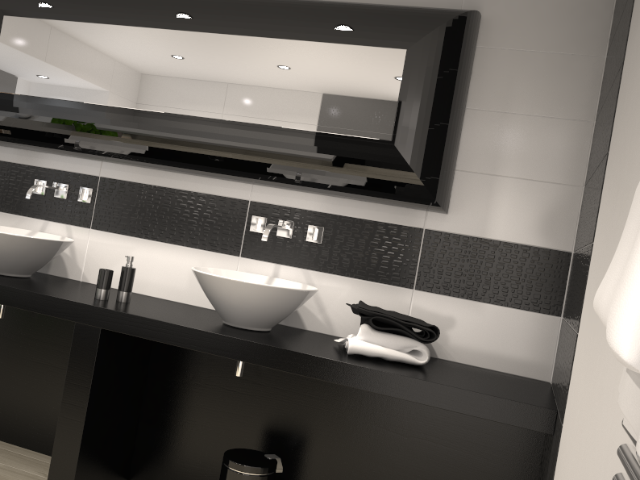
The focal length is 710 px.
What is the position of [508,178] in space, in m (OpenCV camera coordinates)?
(0.82, -0.27, 3.14)

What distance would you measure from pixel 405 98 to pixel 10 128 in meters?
2.05

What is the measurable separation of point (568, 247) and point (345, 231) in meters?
0.98

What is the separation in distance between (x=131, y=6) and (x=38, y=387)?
1936 mm

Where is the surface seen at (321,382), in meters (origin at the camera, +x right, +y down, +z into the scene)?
(0.00, 0.62, 3.14)

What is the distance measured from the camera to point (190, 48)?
3308 millimetres

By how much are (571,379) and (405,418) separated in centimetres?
102

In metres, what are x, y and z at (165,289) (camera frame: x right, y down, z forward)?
(-0.78, 0.25, 3.57)

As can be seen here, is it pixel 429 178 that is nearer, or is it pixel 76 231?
pixel 429 178

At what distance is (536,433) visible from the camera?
9.47ft

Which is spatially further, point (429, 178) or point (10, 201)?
point (10, 201)

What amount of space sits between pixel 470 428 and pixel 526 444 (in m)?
0.22

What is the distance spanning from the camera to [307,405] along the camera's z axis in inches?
124

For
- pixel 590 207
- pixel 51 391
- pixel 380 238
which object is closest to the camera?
pixel 590 207

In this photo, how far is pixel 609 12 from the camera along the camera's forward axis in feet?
10.1

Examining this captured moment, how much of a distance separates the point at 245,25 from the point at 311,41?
335 mm

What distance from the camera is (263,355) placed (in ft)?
8.91

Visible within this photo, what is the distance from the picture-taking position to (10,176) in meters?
3.86

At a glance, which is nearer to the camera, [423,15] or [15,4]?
[423,15]

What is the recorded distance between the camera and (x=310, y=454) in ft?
10.3

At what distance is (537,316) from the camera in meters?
3.08

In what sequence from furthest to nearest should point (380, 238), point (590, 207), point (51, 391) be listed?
point (51, 391) → point (380, 238) → point (590, 207)

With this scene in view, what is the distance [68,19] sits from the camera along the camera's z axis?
3505 mm
